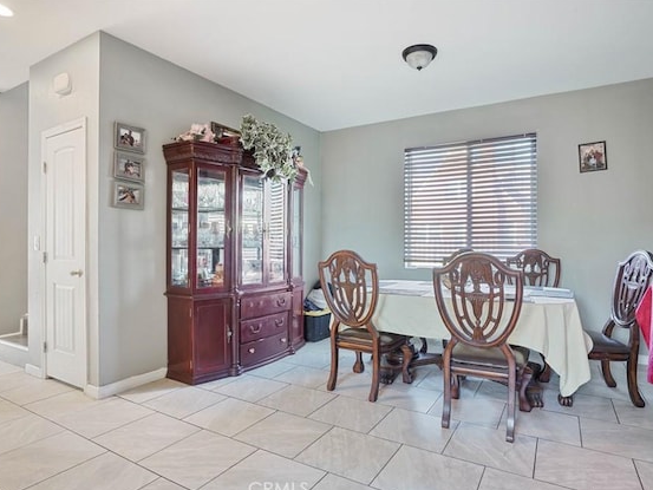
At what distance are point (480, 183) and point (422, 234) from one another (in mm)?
869

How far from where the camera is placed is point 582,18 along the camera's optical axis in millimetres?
2505

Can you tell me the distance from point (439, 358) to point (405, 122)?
2965 mm

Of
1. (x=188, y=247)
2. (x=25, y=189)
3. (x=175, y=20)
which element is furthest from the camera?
(x=25, y=189)

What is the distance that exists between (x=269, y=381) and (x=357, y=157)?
10.1 ft

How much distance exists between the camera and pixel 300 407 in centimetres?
261

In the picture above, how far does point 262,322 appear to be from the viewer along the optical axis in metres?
3.59

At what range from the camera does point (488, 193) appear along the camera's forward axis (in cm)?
411

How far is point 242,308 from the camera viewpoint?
3386 mm

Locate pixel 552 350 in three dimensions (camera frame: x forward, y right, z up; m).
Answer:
(2.29, 1.40, -0.65)

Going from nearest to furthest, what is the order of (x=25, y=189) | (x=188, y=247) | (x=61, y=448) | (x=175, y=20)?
(x=61, y=448) < (x=175, y=20) < (x=188, y=247) < (x=25, y=189)

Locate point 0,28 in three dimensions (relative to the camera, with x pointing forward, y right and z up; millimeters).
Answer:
(2826, -2332, 1550)

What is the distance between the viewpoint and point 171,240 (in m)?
3.25

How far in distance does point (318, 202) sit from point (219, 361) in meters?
2.65

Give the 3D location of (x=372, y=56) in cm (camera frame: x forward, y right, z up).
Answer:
(311, 38, 155)

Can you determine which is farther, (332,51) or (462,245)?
(462,245)

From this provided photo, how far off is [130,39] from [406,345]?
3.18 meters

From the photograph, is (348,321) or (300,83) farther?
(300,83)

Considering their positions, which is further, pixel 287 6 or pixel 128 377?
pixel 128 377

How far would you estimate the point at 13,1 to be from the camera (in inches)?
98.5

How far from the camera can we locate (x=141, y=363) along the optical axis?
122 inches

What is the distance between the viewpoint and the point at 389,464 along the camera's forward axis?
1903mm

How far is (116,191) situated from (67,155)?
56 centimetres
